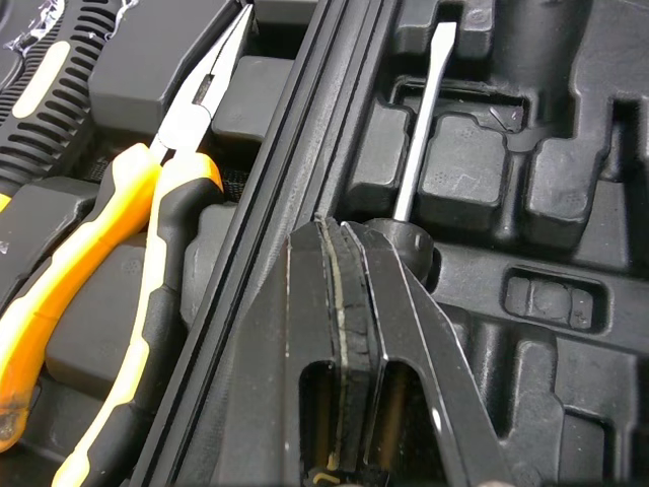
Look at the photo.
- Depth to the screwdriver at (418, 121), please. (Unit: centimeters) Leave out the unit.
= 11.5
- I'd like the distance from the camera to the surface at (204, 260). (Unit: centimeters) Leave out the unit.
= 10.3
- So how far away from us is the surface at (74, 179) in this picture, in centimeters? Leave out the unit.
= 14.4
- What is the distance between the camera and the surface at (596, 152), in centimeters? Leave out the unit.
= 10.2
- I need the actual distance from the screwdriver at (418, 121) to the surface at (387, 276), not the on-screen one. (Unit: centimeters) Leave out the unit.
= 6.3
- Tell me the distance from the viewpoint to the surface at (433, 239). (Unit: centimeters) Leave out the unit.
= 11.3
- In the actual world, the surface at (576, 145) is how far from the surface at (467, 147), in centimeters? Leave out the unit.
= 2.7
